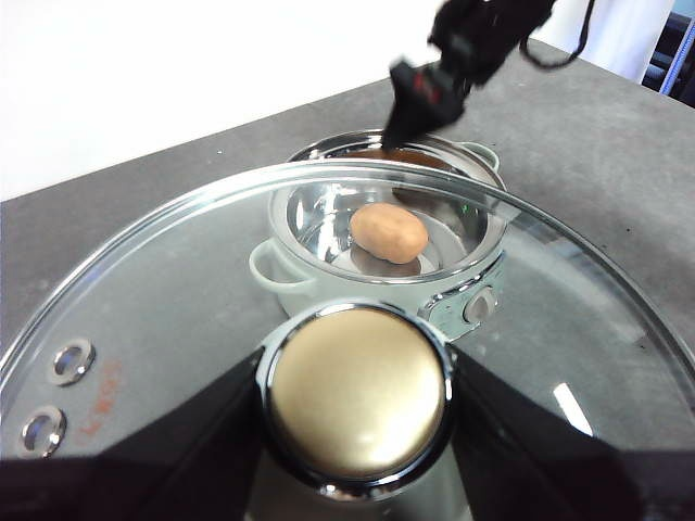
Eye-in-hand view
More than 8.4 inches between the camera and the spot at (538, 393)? yes
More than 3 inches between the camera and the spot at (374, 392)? yes
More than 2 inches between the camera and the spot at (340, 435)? yes
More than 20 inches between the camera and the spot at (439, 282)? no
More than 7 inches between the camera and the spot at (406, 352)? no
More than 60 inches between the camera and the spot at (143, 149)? no
